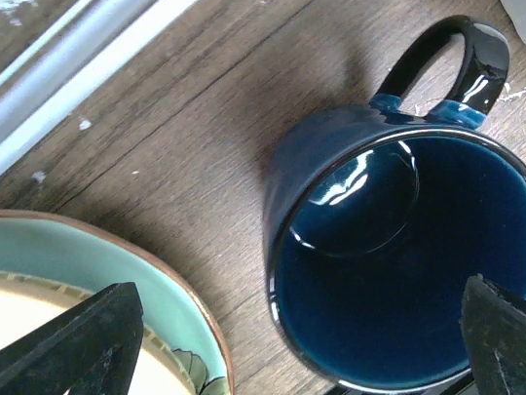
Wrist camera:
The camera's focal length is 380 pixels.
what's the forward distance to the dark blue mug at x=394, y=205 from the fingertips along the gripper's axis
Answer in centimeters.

8.8

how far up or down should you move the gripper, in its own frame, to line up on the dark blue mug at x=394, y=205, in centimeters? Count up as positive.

-2.5

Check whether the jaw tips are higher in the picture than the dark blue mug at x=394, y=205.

no

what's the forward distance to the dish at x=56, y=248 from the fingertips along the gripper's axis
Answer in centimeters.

5.7

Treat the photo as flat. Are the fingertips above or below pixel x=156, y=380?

above

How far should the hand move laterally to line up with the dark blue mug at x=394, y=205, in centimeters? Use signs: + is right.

4.5

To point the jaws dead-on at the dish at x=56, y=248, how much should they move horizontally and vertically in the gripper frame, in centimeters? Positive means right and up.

(-10.3, -2.7)

